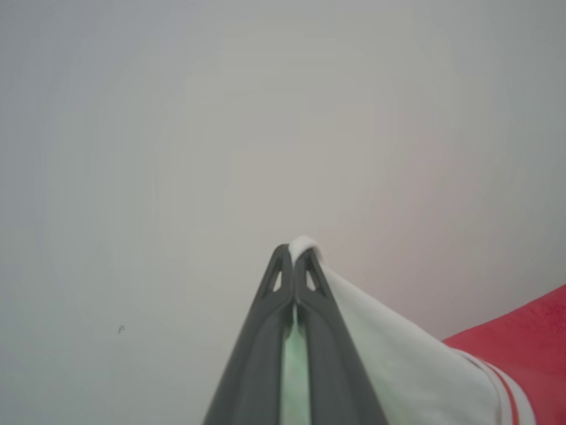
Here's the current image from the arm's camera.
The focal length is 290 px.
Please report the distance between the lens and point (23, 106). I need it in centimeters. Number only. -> 29.4
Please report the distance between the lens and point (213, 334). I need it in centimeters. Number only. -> 32.8
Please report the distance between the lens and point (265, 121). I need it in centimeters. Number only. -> 31.5
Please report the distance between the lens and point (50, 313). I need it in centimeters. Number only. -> 30.2
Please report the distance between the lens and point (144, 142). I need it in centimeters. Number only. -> 30.6
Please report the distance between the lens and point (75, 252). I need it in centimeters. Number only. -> 30.6
